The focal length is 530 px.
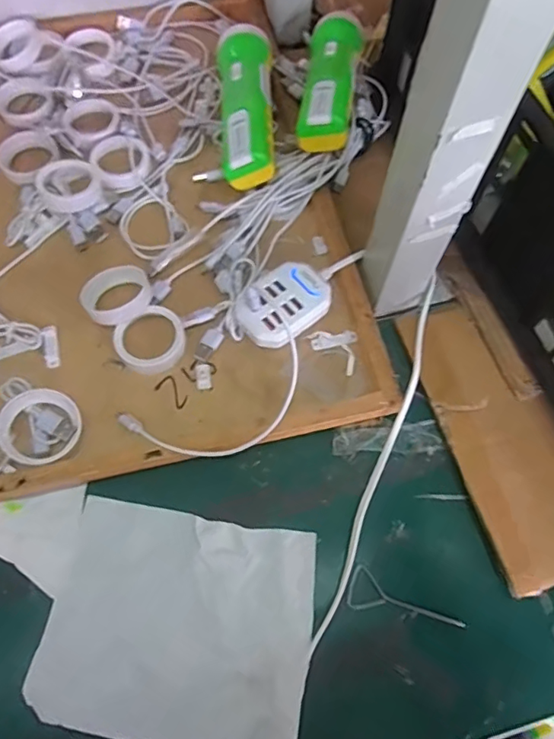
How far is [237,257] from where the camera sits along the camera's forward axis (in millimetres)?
441

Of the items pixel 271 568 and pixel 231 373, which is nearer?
pixel 271 568

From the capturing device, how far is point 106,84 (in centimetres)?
53.6

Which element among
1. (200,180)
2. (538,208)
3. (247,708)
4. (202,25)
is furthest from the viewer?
(202,25)

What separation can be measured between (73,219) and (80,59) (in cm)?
19.4

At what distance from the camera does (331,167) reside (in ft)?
1.498

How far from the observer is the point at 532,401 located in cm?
40.0

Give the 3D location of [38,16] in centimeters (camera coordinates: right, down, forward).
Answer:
(-24.4, -36.0, 53.8)

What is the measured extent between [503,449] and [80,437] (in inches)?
12.10

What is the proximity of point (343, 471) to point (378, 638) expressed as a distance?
110mm

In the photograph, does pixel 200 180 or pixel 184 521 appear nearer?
pixel 184 521

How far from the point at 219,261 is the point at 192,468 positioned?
6.74 inches

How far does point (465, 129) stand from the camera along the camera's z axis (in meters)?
0.273

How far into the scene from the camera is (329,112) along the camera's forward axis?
1.411 ft

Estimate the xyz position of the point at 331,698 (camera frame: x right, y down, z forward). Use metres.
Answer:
(0.034, 0.204, 0.327)

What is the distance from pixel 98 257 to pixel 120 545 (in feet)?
0.780

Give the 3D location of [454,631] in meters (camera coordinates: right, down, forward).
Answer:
(0.117, 0.172, 0.346)

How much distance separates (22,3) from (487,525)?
64.1 cm

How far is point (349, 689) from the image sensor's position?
0.330 meters

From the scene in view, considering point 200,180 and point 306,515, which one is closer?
point 306,515

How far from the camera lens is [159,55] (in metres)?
0.540

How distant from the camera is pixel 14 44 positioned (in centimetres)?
53.9

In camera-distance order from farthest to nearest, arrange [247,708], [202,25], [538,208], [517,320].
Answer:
[202,25] → [517,320] → [538,208] → [247,708]
